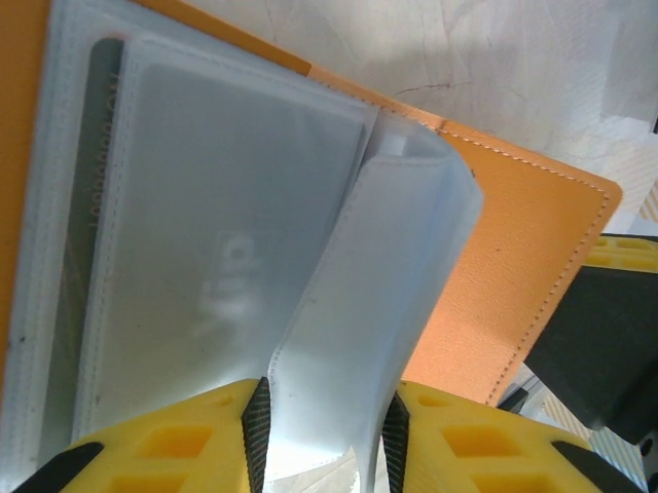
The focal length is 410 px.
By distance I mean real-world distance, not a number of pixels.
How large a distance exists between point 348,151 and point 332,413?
0.07m

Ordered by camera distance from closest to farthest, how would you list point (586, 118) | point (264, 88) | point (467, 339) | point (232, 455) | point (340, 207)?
point (232, 455) → point (264, 88) → point (340, 207) → point (467, 339) → point (586, 118)

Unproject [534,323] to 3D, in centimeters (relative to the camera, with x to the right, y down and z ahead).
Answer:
(6.6, 2.4, 12.6)

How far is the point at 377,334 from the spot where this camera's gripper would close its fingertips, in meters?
0.02

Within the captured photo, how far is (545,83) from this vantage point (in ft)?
0.57

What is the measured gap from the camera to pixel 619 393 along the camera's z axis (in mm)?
125

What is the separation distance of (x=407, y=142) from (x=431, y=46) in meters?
0.04

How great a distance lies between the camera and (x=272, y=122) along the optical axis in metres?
0.08

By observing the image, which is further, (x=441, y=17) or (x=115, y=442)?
(x=441, y=17)

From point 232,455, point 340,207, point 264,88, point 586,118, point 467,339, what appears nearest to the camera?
point 232,455

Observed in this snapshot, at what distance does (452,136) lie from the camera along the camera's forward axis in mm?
104

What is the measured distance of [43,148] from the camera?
6.5 cm

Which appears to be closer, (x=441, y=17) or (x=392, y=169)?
(x=392, y=169)

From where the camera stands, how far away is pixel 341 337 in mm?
101

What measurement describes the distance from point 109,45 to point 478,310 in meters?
0.12

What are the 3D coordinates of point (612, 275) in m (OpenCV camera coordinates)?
(0.086, 0.008, 0.118)

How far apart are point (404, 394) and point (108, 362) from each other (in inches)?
2.43

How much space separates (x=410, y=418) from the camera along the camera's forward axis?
2.75 inches

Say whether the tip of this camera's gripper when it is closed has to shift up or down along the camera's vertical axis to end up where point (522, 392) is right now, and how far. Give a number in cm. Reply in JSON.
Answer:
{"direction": "down", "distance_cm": 13.5}

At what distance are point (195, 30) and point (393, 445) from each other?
3.50 inches

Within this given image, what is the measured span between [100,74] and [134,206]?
0.075ft

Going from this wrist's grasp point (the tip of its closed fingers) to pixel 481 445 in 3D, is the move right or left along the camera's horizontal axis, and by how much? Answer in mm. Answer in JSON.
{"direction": "right", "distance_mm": 27}

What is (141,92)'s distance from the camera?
6.8cm

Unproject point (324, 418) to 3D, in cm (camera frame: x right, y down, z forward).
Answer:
(0.0, 4.5, 10.5)

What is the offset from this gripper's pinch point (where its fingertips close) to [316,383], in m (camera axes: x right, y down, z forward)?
(-0.003, 0.000, 0.011)

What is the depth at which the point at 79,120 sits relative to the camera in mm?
66
